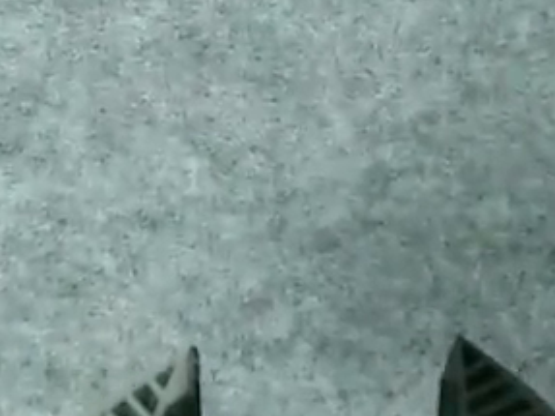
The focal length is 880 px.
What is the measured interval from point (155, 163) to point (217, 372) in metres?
0.050

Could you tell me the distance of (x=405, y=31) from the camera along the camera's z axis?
20.6 centimetres

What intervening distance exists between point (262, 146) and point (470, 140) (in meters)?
0.049

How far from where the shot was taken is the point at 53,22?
203mm

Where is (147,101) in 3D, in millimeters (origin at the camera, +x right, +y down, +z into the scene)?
(-30, -25, 203)

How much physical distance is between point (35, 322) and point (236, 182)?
2.18 inches

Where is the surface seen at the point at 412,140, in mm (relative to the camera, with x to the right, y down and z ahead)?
(32, -16, 205)

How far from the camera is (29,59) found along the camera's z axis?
0.663 ft

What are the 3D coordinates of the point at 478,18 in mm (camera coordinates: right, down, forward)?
(47, -44, 207)

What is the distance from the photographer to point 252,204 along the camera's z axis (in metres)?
0.203

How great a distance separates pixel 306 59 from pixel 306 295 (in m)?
0.055

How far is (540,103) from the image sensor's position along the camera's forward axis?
20.6 cm

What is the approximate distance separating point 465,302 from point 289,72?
67 mm

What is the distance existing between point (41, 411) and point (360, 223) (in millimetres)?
84

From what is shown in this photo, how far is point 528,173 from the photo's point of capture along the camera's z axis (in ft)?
0.674

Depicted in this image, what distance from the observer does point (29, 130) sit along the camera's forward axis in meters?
0.201

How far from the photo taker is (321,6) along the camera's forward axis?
0.206 m

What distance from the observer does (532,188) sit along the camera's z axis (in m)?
0.205
